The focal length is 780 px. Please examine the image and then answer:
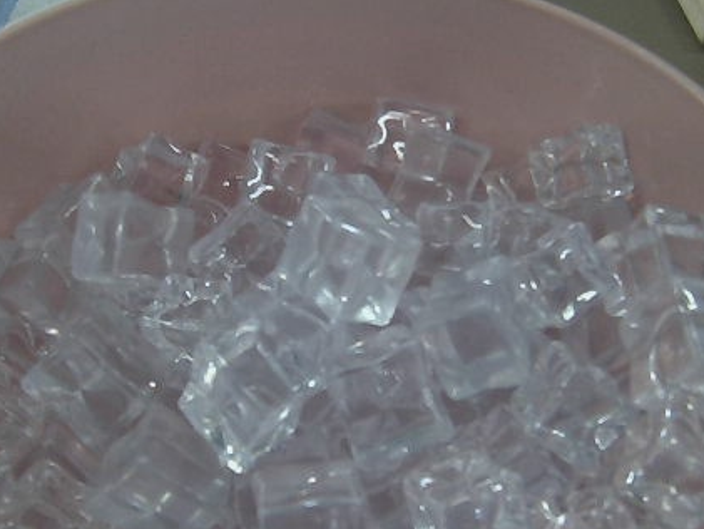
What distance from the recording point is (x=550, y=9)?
0.210 metres

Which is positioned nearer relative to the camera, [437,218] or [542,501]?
[542,501]

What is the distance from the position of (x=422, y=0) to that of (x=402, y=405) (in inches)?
4.51

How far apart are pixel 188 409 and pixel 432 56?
12.3 centimetres

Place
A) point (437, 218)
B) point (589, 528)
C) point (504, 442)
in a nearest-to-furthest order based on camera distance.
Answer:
point (589, 528)
point (504, 442)
point (437, 218)

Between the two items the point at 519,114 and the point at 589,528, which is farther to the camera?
the point at 519,114

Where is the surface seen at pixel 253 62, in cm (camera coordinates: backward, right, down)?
(-23.1, -2.9, -5.9)

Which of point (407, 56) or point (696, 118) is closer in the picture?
point (696, 118)

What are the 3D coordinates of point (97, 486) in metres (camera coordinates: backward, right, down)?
(-0.161, -0.054, 0.047)

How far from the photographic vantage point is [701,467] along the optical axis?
0.150m

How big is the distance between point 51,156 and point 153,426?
86mm

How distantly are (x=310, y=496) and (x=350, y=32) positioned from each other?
134 millimetres

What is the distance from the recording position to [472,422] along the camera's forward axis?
17.5 centimetres

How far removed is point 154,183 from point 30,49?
0.045 m

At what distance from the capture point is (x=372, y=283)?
0.186 m

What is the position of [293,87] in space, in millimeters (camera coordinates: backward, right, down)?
(-237, -18, -53)

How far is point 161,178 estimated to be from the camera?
21.7cm

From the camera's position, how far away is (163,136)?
22.3 cm

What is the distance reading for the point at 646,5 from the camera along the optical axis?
418 millimetres

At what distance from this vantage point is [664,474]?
5.96 inches

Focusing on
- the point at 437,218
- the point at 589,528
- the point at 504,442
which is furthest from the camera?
the point at 437,218

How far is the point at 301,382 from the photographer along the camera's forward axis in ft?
0.566
